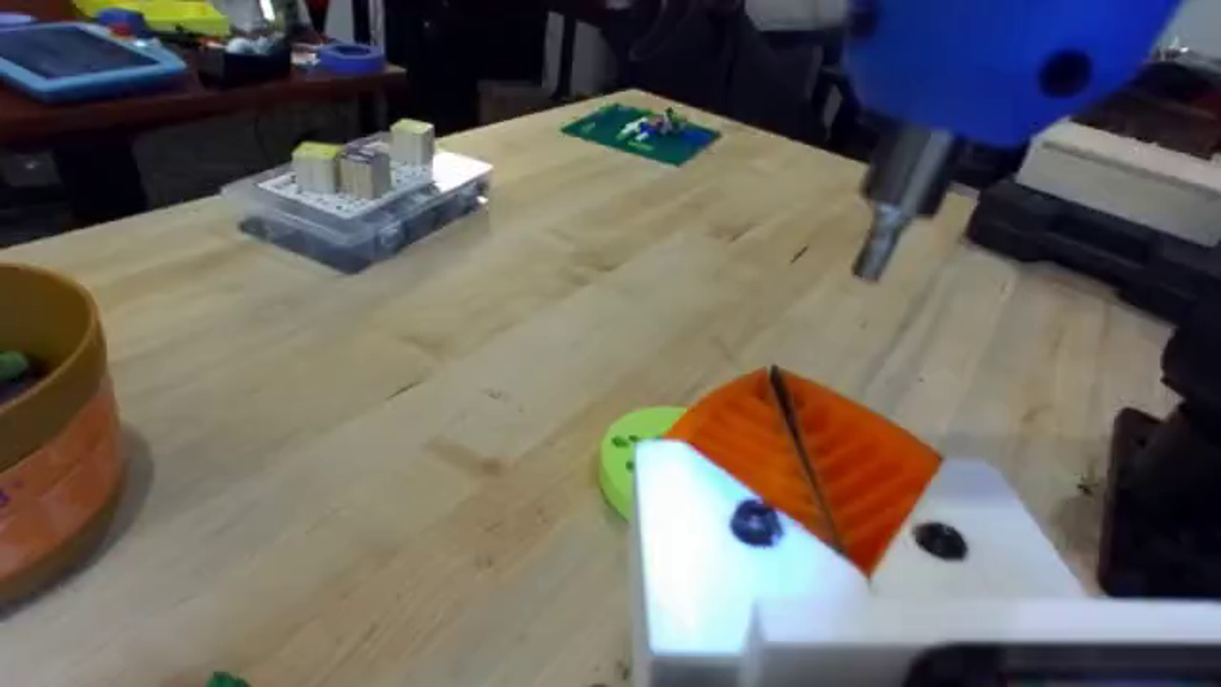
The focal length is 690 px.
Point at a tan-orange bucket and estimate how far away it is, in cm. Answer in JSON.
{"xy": [46, 468], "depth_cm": 27.6}
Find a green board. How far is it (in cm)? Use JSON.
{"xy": [640, 130], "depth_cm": 96.2}
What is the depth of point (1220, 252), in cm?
66.7
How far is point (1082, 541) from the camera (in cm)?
40.6
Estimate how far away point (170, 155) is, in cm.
227.3
